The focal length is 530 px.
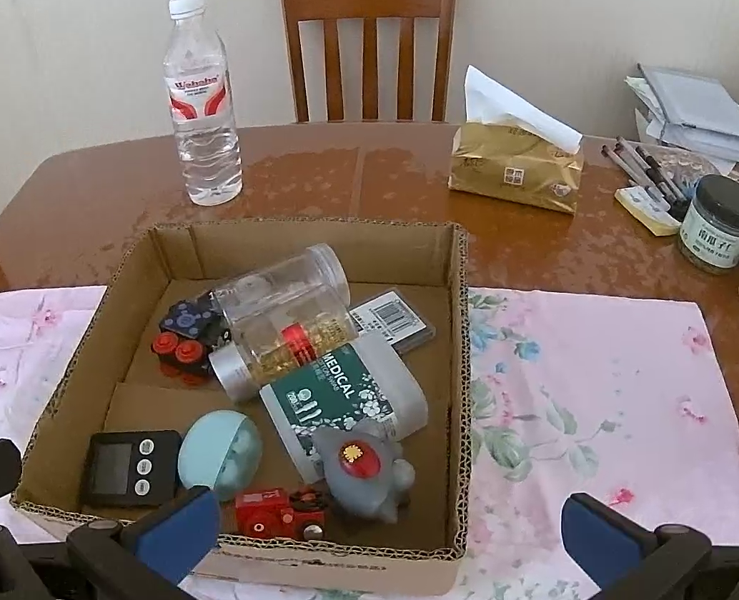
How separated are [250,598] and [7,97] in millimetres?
1598

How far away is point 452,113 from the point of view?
126.4 cm

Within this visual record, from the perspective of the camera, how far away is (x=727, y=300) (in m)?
0.43

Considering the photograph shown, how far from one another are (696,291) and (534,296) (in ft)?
0.56

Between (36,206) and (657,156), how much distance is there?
787mm

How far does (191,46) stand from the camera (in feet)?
1.41

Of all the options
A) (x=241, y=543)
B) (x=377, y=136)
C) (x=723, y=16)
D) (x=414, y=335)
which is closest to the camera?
(x=241, y=543)

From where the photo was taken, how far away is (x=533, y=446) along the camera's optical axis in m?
0.34

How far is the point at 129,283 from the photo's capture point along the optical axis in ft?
1.25

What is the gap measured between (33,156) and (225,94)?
130.8 centimetres

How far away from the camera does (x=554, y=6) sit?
42.06 inches

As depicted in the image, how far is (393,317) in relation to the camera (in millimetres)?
387

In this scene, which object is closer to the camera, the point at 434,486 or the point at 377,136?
the point at 434,486

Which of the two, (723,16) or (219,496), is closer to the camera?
(219,496)

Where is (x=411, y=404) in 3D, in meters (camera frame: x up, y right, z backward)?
(-0.058, 0.023, -0.293)

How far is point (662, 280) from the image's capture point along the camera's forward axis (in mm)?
449

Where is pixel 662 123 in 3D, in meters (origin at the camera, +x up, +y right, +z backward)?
(0.396, 0.610, -0.963)

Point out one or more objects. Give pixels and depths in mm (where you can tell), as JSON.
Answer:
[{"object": "green-labelled medical bottle", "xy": [346, 400], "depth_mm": 294}, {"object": "grey toy", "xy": [362, 470], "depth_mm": 241}, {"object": "blue egg-shaped case", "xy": [219, 451], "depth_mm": 300}, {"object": "water bottle", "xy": [203, 104]}, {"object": "red toy car", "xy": [277, 510], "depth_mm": 256}, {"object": "black timer", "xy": [129, 465], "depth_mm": 308}]
